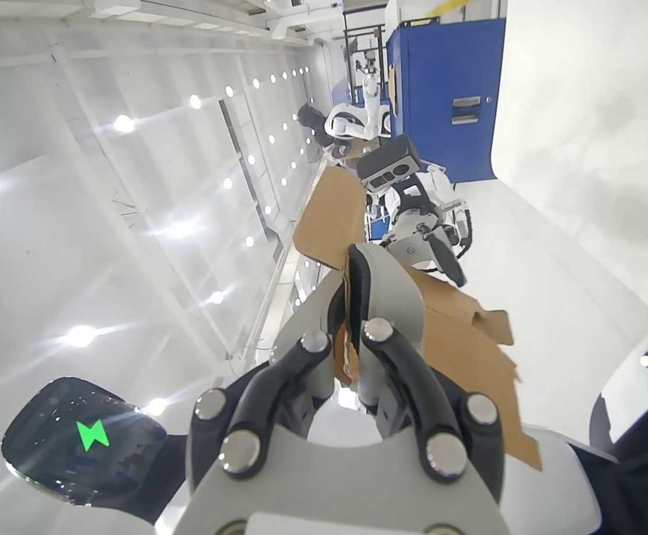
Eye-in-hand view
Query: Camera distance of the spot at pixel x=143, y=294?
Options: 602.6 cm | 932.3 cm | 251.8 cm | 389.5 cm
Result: 389.5 cm
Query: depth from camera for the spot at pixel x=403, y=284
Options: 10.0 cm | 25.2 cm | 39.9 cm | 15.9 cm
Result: 10.0 cm
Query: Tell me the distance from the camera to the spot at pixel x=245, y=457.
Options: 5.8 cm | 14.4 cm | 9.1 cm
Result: 5.8 cm
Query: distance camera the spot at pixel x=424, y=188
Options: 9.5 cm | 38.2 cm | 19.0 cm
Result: 38.2 cm
